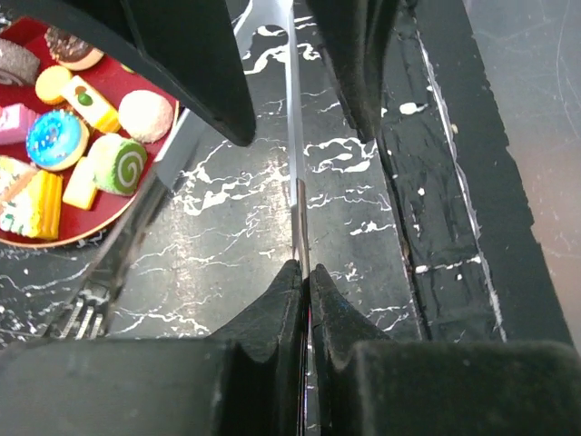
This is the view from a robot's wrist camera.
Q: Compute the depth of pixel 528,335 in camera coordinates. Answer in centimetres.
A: Roughly 33.9cm.
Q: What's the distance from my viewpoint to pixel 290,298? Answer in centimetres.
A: Depth: 10.5cm.
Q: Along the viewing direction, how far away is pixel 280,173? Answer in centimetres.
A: The depth is 42.0cm.
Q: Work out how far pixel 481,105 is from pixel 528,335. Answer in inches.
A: They're about 8.9in apart.
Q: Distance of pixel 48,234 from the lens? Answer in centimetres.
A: That's 44.2cm.
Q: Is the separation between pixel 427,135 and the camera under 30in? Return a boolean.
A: true
